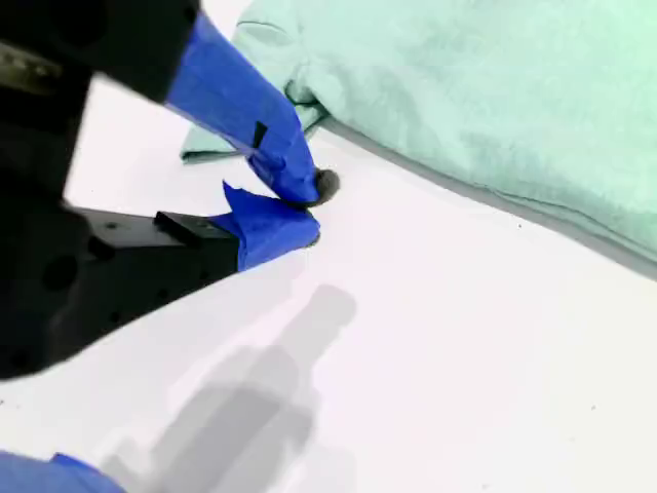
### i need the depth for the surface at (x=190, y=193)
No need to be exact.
19 centimetres.

